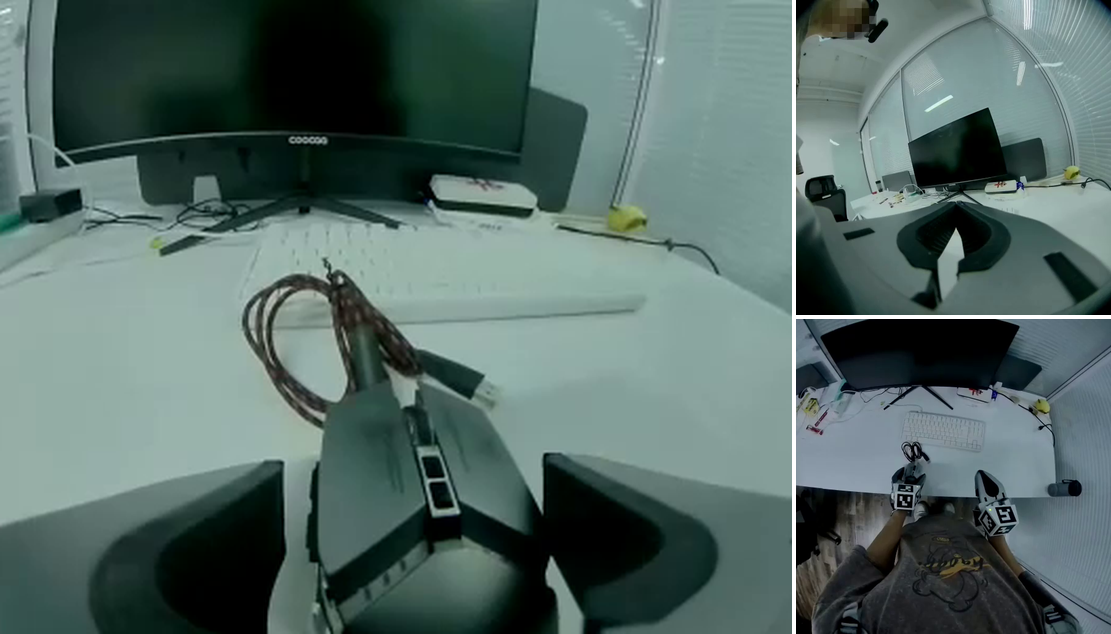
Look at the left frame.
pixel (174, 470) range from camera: 11.5 centimeters
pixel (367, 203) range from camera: 49.7 centimeters
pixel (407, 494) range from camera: 8.7 centimeters
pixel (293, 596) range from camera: 8.3 centimeters
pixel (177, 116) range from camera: 27.9 centimeters
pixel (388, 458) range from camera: 9.8 centimeters
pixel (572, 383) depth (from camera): 17.9 centimeters
